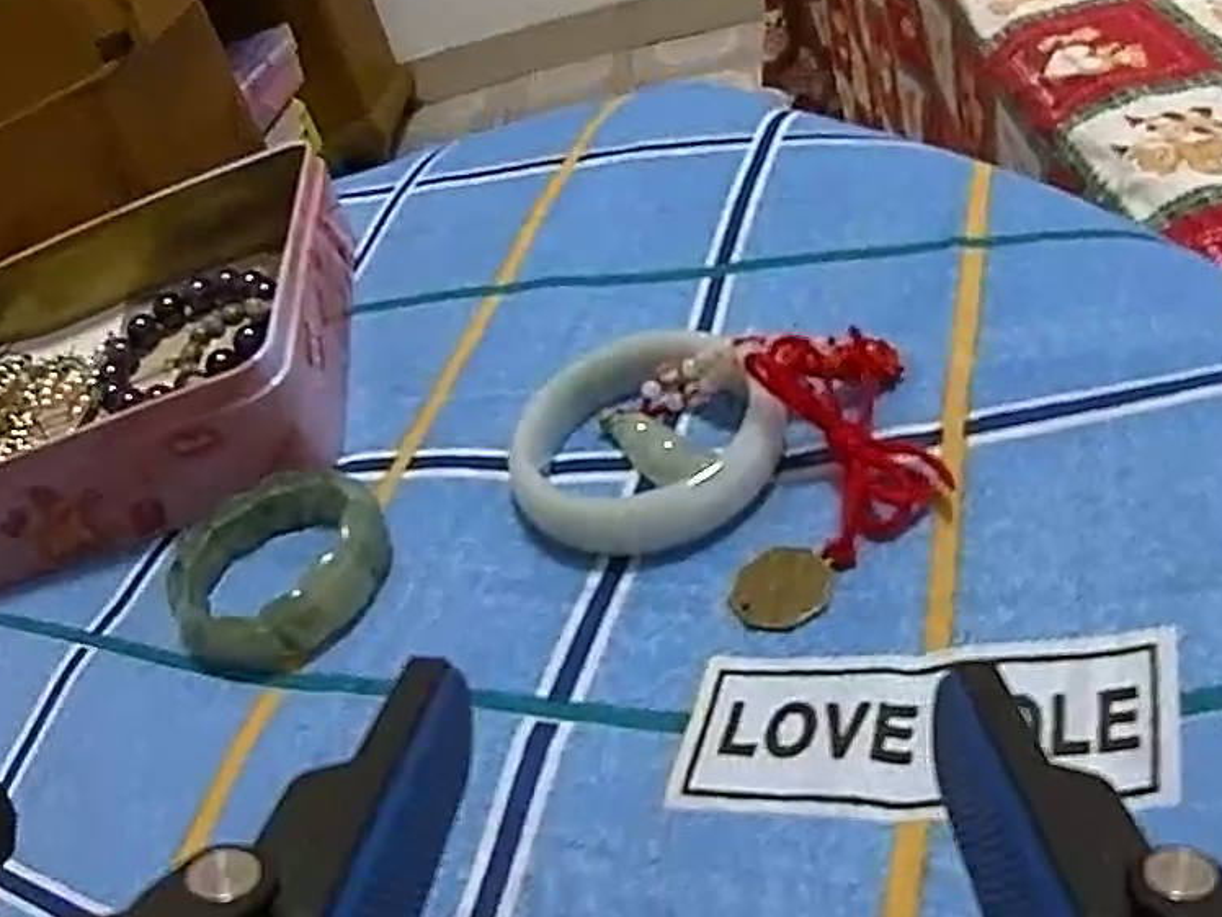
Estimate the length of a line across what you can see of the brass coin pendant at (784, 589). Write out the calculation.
Real span ~ 2.3 cm
Edge pixels: (732, 585), (833, 594)
Span in pixels = sqrt((833 - 732)**2 + (594 - 585)**2) = 101 px
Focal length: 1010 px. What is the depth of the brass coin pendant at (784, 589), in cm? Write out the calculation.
Depth = focal length * real span / span in pixels = 1010 * 2.3 / 101 = 23.0 cm
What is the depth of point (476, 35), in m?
2.149
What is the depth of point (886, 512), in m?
0.228
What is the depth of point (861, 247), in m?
0.299
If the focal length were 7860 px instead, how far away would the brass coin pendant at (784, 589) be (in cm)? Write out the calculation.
Depth = focal length * real span / span in pixels = 7860 * 2.3 / 101 = 179.0 cm
